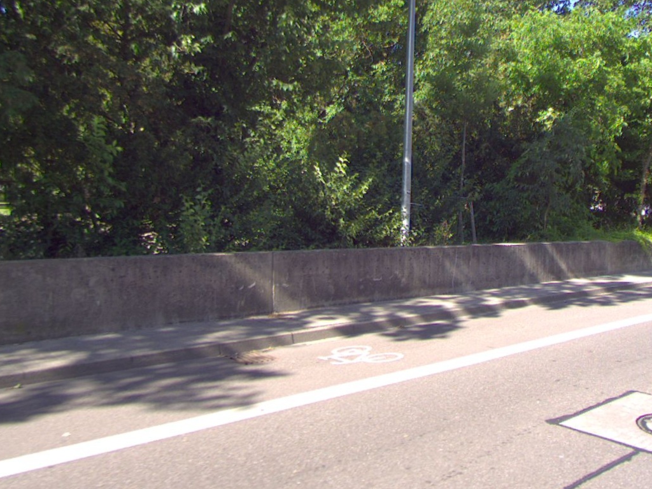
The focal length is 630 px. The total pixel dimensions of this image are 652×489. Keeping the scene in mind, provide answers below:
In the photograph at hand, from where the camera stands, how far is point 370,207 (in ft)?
37.7

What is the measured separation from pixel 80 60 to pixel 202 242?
283 centimetres

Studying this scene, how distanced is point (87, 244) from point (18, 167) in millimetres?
1198

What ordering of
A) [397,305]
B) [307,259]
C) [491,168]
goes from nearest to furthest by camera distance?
[307,259] → [397,305] → [491,168]

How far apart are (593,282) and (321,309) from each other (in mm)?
6975

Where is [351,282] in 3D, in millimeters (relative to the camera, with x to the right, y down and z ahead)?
(371, 535, 9479)

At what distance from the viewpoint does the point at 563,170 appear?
17644mm

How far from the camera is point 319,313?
8652mm

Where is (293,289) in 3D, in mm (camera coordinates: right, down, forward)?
(-450, 598, 8796)

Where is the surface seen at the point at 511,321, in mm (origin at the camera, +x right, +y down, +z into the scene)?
(2606, 1039, 8977)

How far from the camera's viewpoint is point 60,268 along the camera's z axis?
22.0ft

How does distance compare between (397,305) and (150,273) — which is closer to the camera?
(150,273)

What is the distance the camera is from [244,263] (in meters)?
8.21

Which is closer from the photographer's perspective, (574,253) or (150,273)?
(150,273)

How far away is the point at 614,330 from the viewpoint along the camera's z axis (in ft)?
27.9

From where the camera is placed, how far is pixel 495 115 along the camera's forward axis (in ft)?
58.1

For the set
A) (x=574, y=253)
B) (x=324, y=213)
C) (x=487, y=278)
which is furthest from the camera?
(x=574, y=253)

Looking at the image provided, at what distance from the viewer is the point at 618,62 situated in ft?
58.5

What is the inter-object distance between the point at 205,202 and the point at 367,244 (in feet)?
9.47

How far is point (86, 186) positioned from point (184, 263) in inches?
65.9

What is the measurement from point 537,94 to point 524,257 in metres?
8.72

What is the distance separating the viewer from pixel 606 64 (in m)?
16.2

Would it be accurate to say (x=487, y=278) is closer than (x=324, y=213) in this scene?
No
